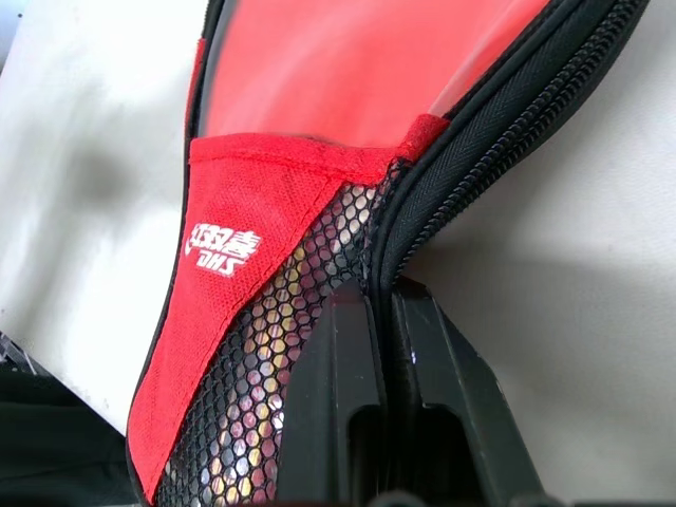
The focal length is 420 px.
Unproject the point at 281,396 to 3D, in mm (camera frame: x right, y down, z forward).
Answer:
(-11, 32, 91)

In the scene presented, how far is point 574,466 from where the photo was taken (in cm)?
8.8

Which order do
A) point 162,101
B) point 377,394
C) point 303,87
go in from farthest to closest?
point 162,101
point 303,87
point 377,394

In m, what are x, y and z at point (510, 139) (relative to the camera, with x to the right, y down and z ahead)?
(0.033, -0.021, 0.076)

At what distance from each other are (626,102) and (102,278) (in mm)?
267

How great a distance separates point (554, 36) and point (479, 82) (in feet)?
0.05

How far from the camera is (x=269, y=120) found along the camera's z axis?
0.14 m

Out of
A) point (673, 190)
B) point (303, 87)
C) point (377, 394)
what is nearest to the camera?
point (377, 394)

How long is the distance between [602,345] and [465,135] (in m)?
0.06

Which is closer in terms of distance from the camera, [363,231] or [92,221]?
[363,231]

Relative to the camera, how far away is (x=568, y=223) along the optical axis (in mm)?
96

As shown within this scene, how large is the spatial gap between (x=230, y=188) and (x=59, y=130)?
330 millimetres

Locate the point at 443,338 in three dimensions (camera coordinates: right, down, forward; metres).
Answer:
(0.019, 0.015, 0.071)

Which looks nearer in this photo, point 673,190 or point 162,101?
point 673,190

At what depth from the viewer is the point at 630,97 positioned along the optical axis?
0.09 m

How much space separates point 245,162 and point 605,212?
3.81 inches

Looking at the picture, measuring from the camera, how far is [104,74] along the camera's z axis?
13.08 inches

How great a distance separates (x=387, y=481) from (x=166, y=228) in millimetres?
196

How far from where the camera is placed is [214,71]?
0.19 m

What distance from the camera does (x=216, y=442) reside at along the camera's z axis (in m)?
0.10

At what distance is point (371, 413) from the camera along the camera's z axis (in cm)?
6.0

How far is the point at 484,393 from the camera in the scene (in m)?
0.06
